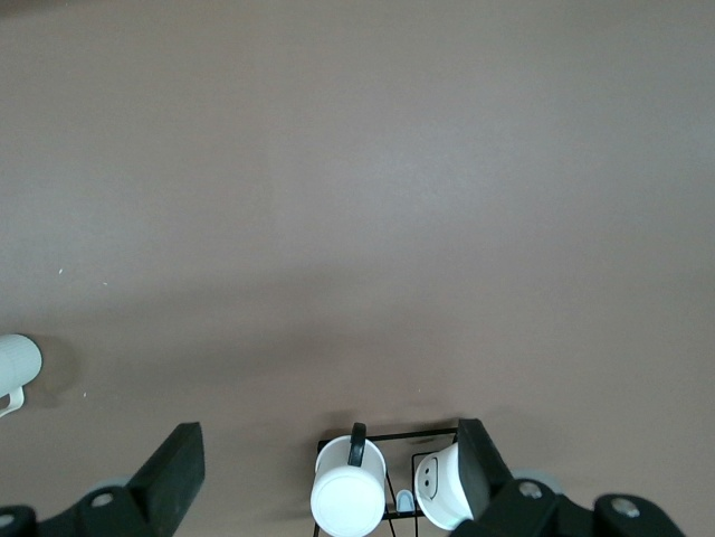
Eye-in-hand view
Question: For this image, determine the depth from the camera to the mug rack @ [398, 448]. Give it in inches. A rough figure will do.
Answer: Approximately 25 inches

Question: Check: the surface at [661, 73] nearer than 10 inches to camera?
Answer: Nope

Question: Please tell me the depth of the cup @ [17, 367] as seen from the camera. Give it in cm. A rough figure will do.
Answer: Approximately 58 centimetres

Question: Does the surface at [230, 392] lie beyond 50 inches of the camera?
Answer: Nope

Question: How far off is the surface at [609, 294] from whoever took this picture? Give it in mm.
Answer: Approximately 614 millimetres

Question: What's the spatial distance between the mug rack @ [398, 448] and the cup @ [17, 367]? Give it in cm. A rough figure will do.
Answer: Approximately 54 centimetres

